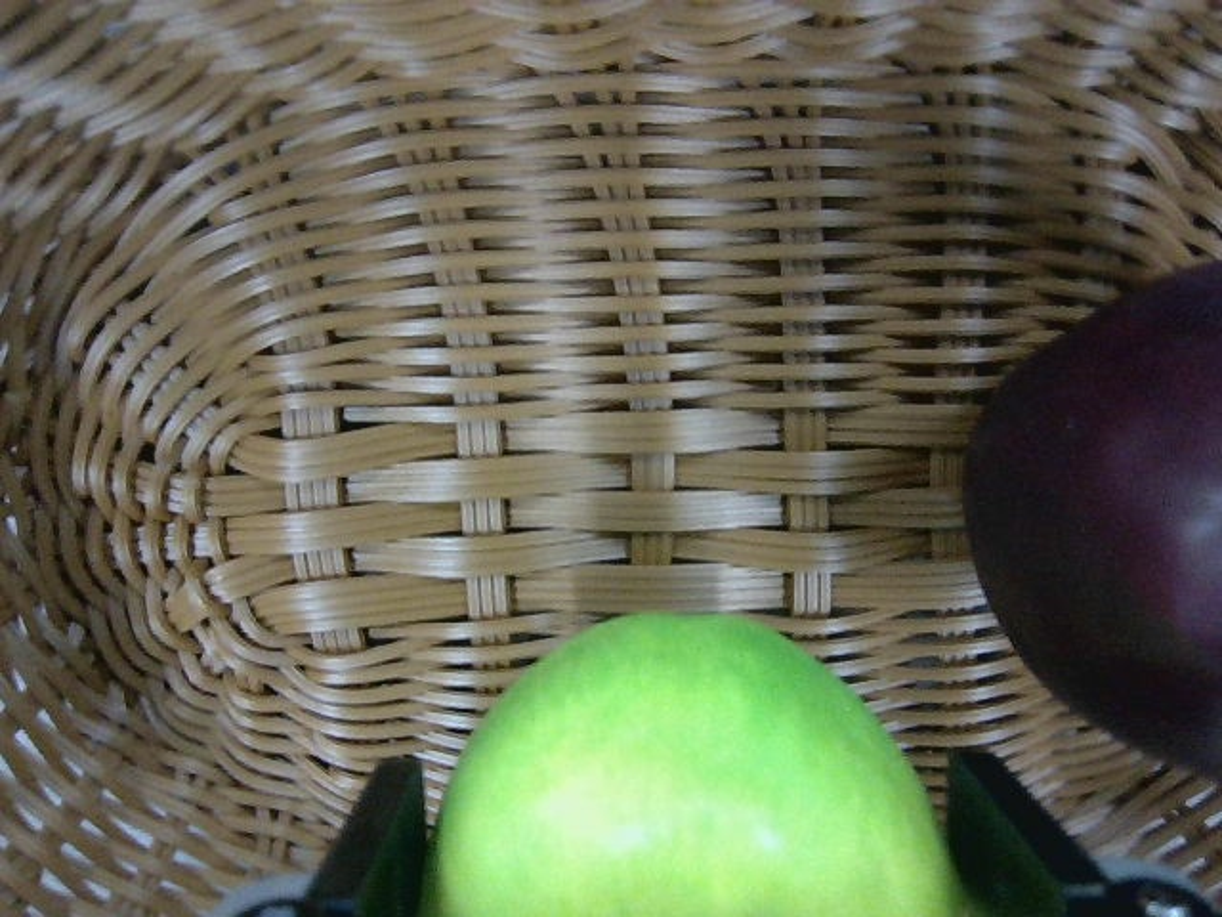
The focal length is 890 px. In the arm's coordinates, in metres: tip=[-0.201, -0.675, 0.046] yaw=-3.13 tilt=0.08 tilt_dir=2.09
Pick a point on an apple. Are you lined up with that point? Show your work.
Apple: at (676, 765)
Going straight down, the gripper lands at: (662, 691)
Error right in the picture: about -0.004 m
Error up in the picture: about 0.020 m, after correcting for the viewing angle (in raw pixels, the point is below the landing spot)
Picture right, in the arm's axes = (cos(yaw), sin(yaw)) = (cos(-3.13), sin(-3.13)) = (-1.000, -0.012)
Picture up, in the arm's axes = (-sin(yaw), cos(yaw)) = (0.012, -1.000)
Move = error right * picture right + error up * picture up = -0.004 * (-1.000, -0.012) + 0.020 * (0.012, -1.000) = (0.004, -0.020) m
Goal = tip + move = (-0.201, -0.675) + (0.004, -0.020) = (-0.197, -0.695) m
Distance to move = sqrt(0.004^2 + (-0.020)^2) = 0.02040 m
Lined up (within 0.02 m)? 0.02040 >= 0.02, so no
